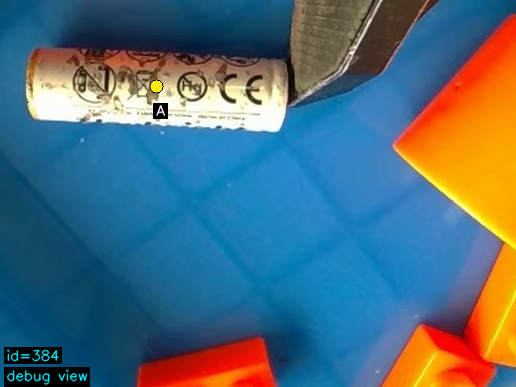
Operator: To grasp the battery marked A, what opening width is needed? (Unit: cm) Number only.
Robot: 1.4
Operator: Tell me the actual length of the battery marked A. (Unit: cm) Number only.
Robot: 4.8
